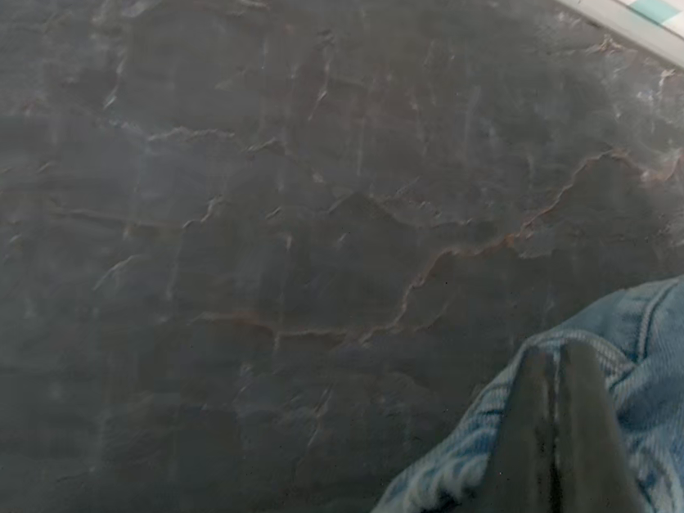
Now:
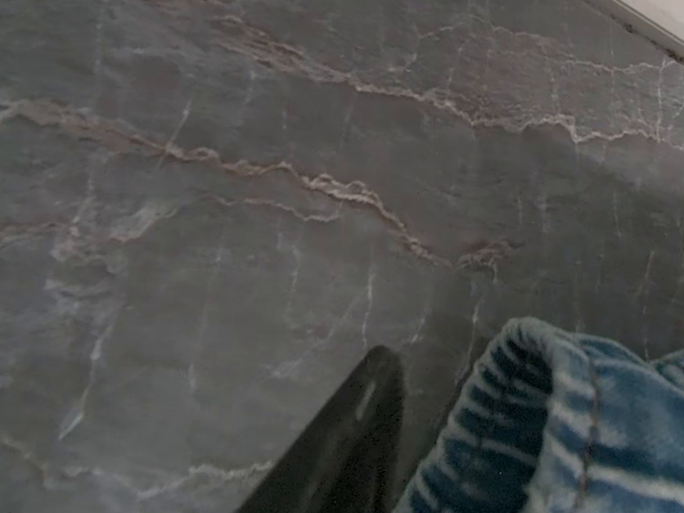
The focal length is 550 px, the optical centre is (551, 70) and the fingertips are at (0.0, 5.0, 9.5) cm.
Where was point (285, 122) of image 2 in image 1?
out of view
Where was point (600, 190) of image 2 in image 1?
[397, 8]
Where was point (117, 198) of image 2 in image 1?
out of view
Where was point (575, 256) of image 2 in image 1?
[385, 41]
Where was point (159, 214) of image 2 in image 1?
[146, 6]
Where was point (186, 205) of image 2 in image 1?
[160, 3]
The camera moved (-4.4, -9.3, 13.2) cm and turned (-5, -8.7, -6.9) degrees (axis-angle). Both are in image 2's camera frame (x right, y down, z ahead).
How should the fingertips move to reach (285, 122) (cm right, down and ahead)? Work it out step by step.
Same point in image 1: out of view, so can't triangulate
Estimated depth ≈ 12.8 cm
Right of the camera = (x − centre x) × depth / focal length = (285 − 551) × 12.8 / 550 = -6.2 cm
Down from the camera = (y − centre y) × depth / focal length = (122 − 70) × 12.8 / 550 = 1.2 cm
From the fingertips = (right, down, depth) − fingertips = (-6.2, 1.2, 12.8) − (0.0, 5.0, 9.5) = (-6.2, -3.8, 3.3) cm
Between the fingers? no
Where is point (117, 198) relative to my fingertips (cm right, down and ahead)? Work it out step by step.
Same point in image 1: out of view, so can't triangulate
Estimated depth ≈ 11.5 cm
Right of the camera ≈ -9.1 cm
Down from the camera ≈ 2.5 cm
From the fingertips = (right, down, depth) − fingertips = (-9.1, 2.5, 11.5) − (0.0, 5.0, 9.5) = (-9.1, -2.5, 2.0) cm
Between the fingers? no
